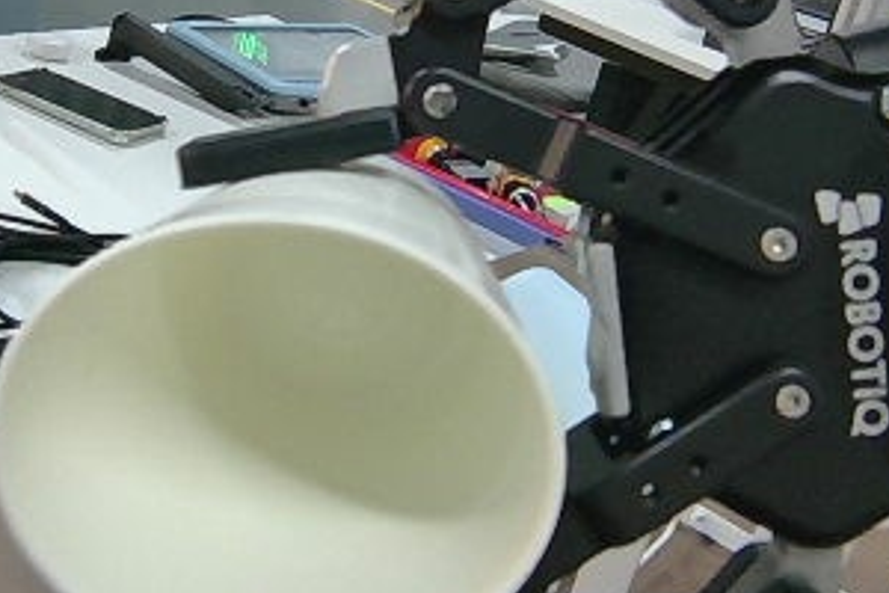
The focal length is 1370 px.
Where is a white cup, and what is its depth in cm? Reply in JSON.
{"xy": [274, 440], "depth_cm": 23.7}
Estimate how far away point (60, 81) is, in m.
1.37
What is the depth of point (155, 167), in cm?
123.3
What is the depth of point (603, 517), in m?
0.24
